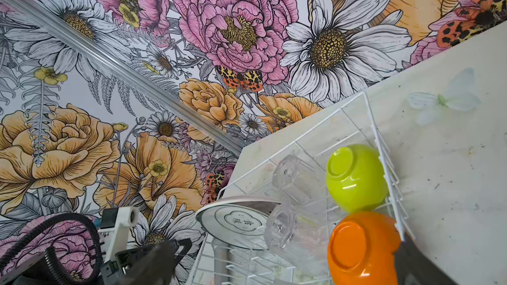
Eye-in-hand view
Is less or more of the lime-green bowl @ x=357, y=187 found on the photo's left half than on its right half? -> less
To move the lime-green bowl @ x=357, y=187 toward the frame edge it is already nearest, should the wrist yaw left or right? -> left
